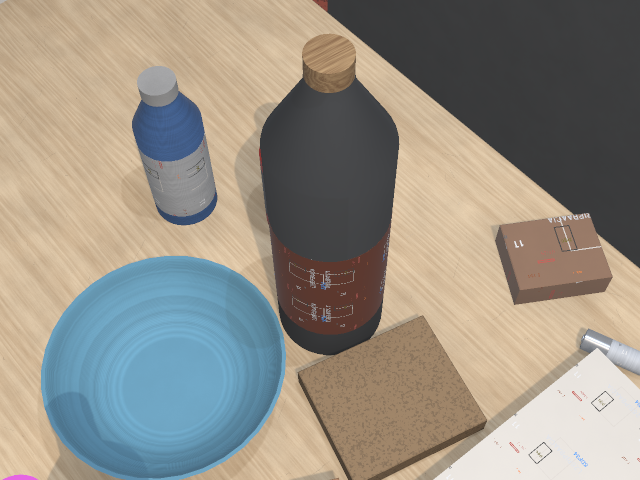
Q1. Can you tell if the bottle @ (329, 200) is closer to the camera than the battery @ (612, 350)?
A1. Yes.

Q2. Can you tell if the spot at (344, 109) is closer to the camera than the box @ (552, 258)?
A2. Yes.

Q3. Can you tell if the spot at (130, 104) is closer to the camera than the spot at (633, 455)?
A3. No.

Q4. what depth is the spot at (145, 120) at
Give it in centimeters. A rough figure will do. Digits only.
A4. 70

